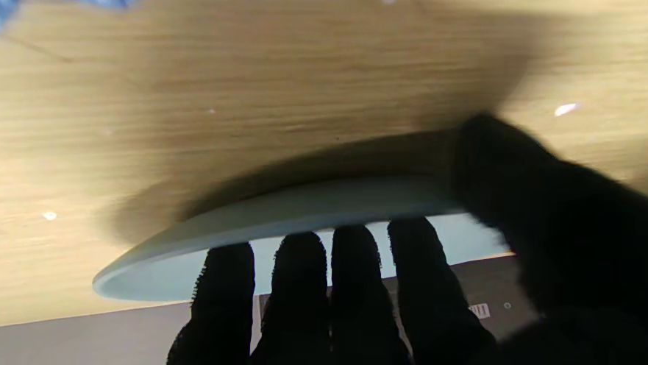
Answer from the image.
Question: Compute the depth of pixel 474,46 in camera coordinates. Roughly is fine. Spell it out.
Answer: Eight centimetres

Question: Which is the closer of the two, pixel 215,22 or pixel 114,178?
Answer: Pixel 215,22

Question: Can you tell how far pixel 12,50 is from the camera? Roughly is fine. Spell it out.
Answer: Six centimetres

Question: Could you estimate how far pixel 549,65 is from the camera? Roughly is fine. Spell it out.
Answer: Nine centimetres

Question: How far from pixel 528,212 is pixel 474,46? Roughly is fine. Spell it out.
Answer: Three centimetres

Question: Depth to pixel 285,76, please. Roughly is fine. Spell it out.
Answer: Eight centimetres

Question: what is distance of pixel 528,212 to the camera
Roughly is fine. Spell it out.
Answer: Seven centimetres

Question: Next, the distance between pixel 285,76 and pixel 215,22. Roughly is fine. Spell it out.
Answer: Two centimetres

